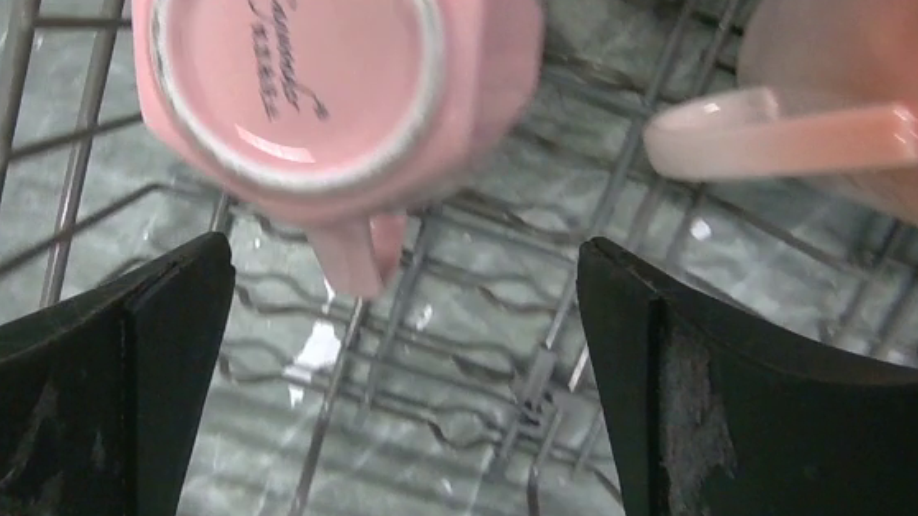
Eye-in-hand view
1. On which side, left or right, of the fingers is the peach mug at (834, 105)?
Right.
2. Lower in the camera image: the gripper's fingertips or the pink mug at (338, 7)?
In the camera image, the gripper's fingertips appear lower than the pink mug at (338, 7).
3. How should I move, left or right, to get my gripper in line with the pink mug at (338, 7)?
Pretty sure it's left.
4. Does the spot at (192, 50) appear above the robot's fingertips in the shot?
Yes.
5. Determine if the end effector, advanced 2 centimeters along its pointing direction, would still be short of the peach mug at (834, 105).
Yes.
